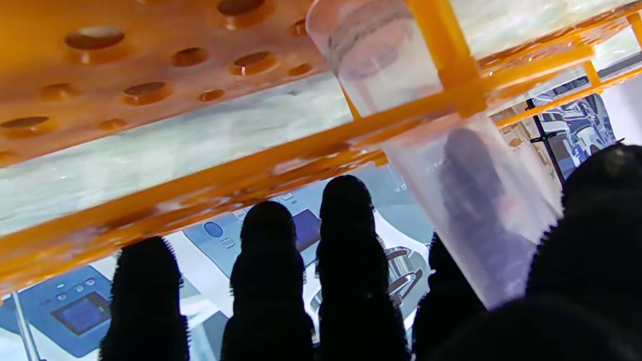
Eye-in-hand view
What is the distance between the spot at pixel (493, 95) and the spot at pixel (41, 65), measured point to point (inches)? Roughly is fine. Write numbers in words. four inches
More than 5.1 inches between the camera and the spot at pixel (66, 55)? nope
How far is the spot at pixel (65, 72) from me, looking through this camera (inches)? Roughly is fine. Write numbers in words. four inches
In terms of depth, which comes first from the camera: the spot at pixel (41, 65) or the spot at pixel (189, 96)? the spot at pixel (41, 65)
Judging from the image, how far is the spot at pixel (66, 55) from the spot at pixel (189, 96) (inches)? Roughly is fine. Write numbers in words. two inches
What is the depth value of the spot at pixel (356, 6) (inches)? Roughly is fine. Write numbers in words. four inches
